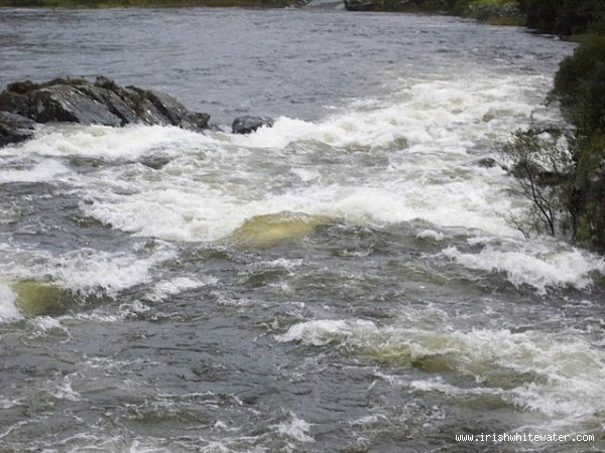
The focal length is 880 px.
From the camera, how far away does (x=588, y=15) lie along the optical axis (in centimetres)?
4934

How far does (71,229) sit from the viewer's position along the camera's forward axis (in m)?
17.6

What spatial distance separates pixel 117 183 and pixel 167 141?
179 inches

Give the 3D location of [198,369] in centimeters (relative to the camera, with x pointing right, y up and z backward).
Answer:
(-140, -192, -1180)

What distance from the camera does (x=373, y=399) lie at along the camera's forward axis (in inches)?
430

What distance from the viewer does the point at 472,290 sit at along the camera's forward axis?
1436 centimetres

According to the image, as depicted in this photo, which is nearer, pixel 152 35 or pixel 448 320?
pixel 448 320

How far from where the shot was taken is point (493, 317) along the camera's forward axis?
13242mm

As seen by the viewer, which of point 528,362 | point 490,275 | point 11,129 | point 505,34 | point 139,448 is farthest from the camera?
point 505,34

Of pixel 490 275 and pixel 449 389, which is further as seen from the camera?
pixel 490 275

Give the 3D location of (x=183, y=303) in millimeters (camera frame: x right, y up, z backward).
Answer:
(-1893, -1222, -13961)

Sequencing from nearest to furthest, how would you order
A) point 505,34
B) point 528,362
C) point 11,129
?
1. point 528,362
2. point 11,129
3. point 505,34

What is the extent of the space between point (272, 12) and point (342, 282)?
65164 mm

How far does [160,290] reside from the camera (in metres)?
14.4

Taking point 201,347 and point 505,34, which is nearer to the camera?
point 201,347

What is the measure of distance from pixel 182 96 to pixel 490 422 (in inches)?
989

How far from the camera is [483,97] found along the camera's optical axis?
31.7 metres

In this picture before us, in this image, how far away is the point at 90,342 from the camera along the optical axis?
1245 cm

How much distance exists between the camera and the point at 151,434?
397 inches

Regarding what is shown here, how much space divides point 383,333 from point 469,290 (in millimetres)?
2376

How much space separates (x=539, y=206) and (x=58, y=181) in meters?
11.2

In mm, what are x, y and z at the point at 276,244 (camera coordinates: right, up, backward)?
(-482, -331, -16516)

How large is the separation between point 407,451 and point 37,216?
11.2 metres
